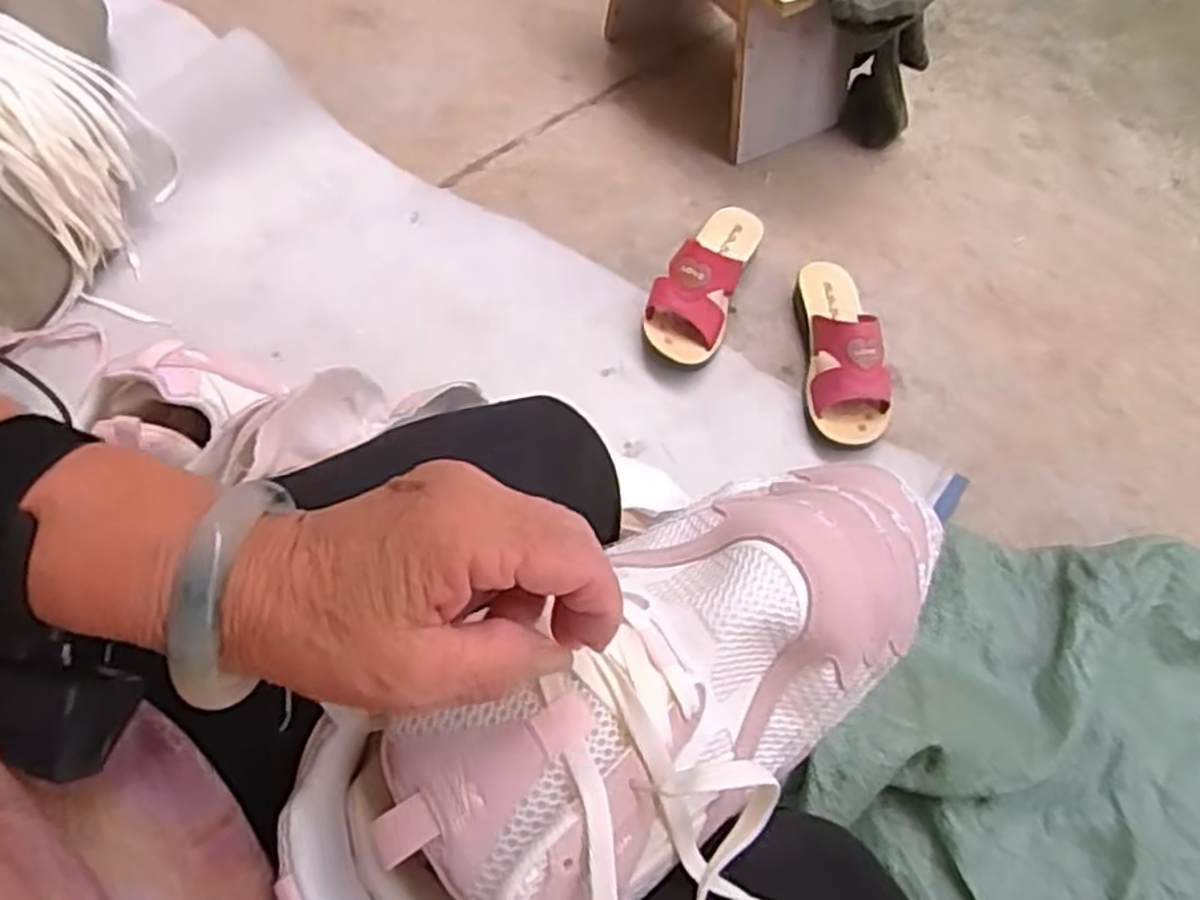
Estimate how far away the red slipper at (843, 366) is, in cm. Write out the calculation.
Edges: (834, 263), (853, 448)
Real size across the line of sight ~ 19.1 cm
Size in pixels = sqrt((853 - 834)**2 + (448 - 263)**2) = 186 px
Focal length ~ 860 px
Distance = focal length * real size / size in pixels = 860 * 19.1 / 186 = 88.3 cm
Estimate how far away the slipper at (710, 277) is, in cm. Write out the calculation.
Edges: (730, 206), (670, 361)
Real size across the line of sight ~ 17.8 cm
Size in pixels = sqrt((730 - 670)**2 + (361 - 206)**2) = 166 px
Distance = focal length * real size / size in pixels = 860 * 17.8 / 166 = 92.2 cm
